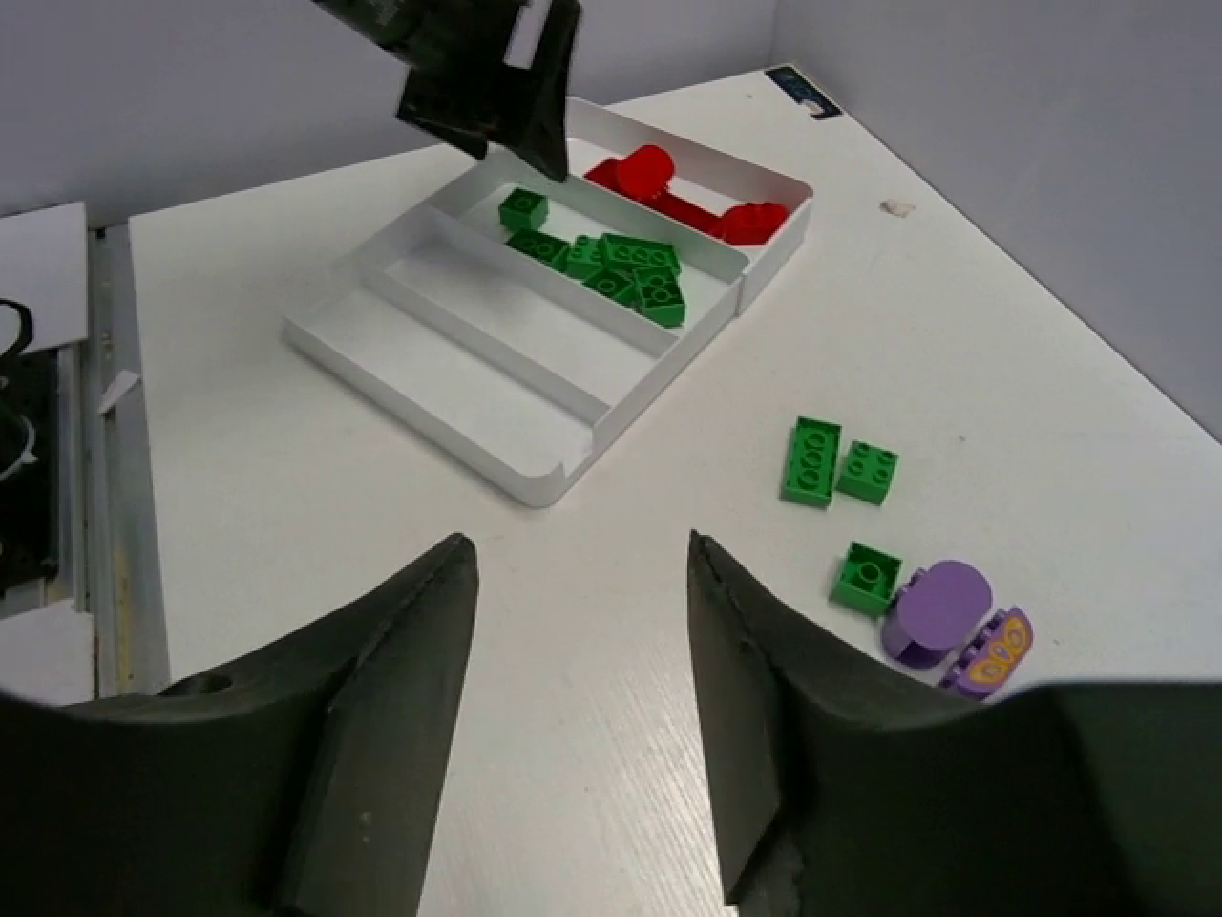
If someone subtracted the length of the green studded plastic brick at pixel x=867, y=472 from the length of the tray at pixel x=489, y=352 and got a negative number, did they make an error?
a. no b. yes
b.
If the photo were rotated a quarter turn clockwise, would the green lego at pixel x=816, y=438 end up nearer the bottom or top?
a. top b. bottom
b.
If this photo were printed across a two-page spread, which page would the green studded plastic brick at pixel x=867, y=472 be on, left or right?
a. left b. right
b.
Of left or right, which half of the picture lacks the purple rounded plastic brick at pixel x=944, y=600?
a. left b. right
a.
